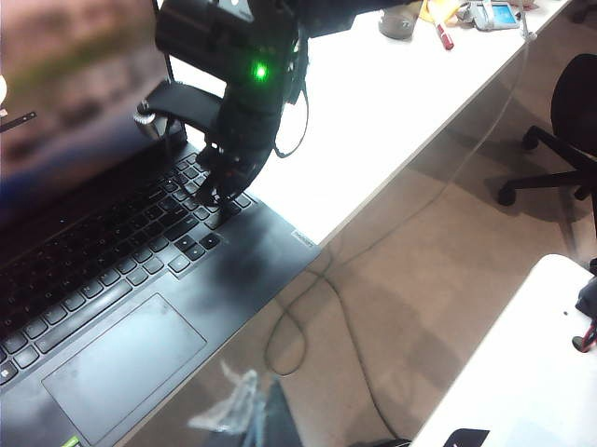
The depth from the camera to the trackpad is 370 mm.
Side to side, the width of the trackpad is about 72 mm.
